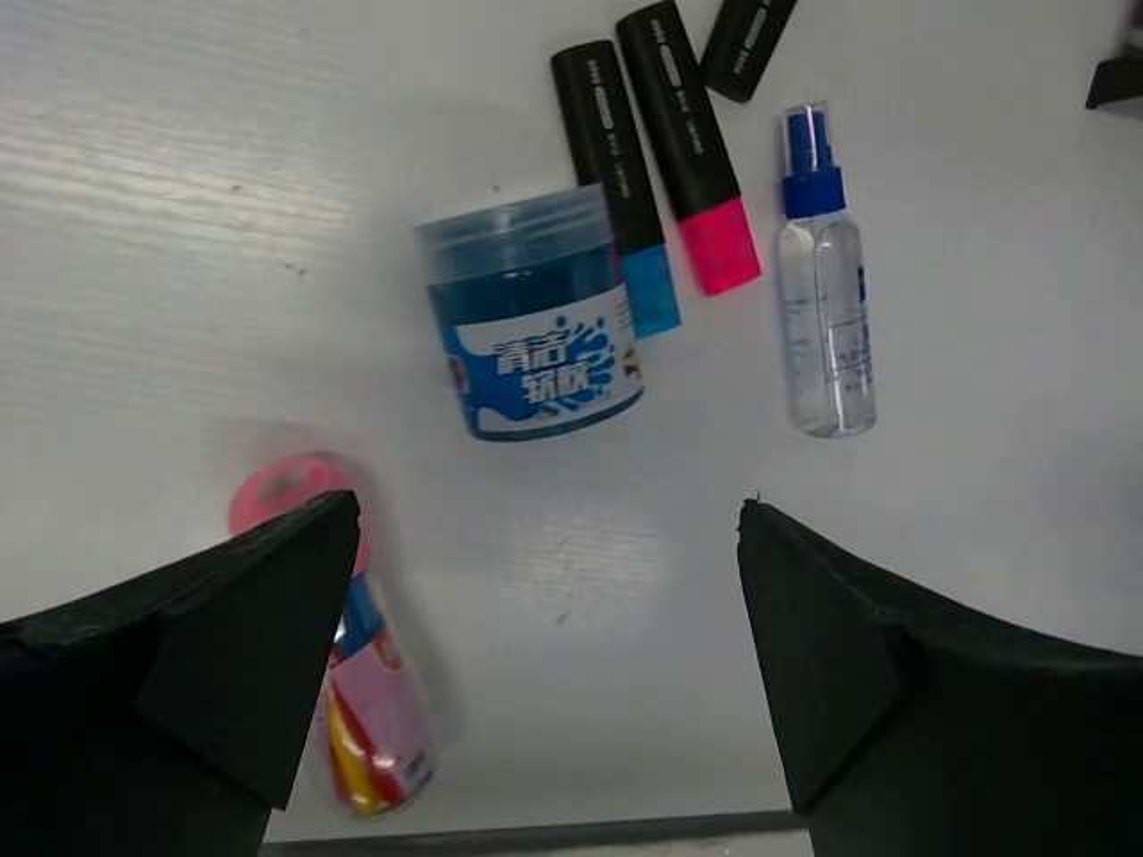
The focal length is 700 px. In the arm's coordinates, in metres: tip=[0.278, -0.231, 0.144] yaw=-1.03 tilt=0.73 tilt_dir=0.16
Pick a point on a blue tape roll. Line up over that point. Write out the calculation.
Blue tape roll: pixel (531, 341)
Where the gripper would land: (470, 430)
Error right in the picture ≈ 0.015 m
Error up in the picture ≈ 0.031 m
Picture right, in the arm's axes = (cos(yaw), sin(yaw)) = (cos(-1.03), sin(-1.03)) = (0.515, -0.857)
Picture up, in the arm's axes = (-sin(yaw), cos(yaw)) = (0.857, 0.515)
Move = error right × picture right + error up × picture up = 0.015 × (0.515, -0.857) + 0.031 × (0.857, 0.515) = (0.034, 0.003) m
Target = tip + move = (0.278, -0.231) + (0.034, 0.003) = (0.312, -0.228) m
Distance to move = √(0.034² + 0.003²) = 0.034 m
Lined up already (within 0.02 m)? 0.034 ≥ 0.02, so no
